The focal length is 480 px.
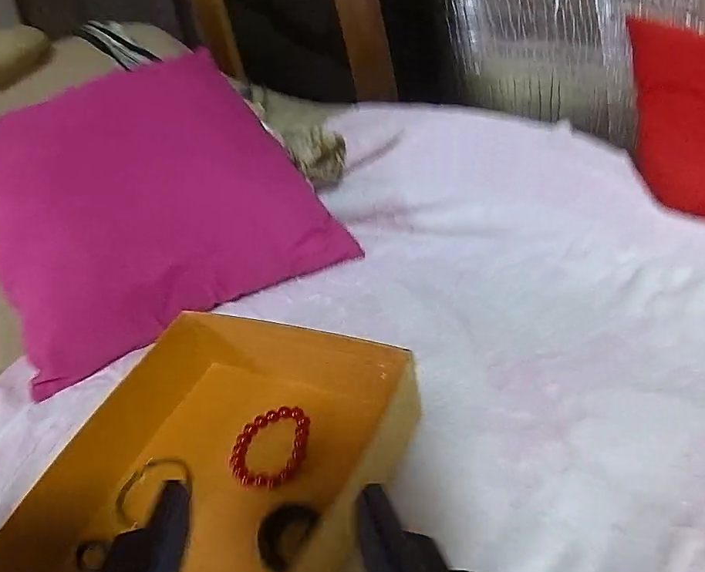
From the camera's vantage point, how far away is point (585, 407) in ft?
1.016

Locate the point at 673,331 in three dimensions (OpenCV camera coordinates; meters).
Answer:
(0.293, 0.025, 0.357)

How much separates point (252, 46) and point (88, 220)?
0.690m

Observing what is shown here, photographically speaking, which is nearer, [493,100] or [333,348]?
[333,348]

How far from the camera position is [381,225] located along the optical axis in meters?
0.607

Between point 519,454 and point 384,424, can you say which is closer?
point 384,424

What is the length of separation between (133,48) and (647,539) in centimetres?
102.4

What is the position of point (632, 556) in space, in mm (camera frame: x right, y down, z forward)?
(176, 146, 213)

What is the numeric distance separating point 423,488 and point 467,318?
0.578 feet

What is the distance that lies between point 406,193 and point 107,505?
1.595 ft

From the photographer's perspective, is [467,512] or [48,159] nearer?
[467,512]

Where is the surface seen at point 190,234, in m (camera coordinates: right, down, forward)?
(-0.158, -0.054, 0.454)

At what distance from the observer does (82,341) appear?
40.6 centimetres

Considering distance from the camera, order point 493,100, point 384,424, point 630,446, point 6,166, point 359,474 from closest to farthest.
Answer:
1. point 359,474
2. point 384,424
3. point 630,446
4. point 6,166
5. point 493,100

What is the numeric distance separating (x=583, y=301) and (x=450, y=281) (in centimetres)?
13.4

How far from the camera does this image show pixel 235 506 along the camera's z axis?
27.7cm

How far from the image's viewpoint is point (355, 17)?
78.9 cm

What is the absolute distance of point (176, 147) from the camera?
0.482m

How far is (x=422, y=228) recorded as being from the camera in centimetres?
58.3

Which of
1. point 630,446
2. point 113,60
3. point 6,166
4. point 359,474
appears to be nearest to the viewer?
point 359,474

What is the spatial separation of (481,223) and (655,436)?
0.332 m

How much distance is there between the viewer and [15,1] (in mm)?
2850

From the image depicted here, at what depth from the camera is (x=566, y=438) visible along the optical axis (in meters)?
0.292
